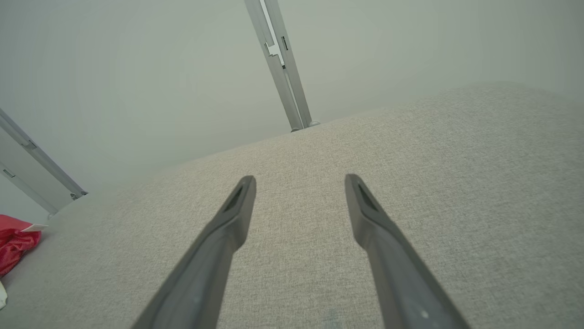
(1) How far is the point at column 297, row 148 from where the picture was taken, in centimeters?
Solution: 37.5 cm
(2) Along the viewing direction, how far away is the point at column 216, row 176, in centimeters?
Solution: 37.9 cm
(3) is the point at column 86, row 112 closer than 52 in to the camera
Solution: Yes
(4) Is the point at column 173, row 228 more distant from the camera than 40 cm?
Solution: No
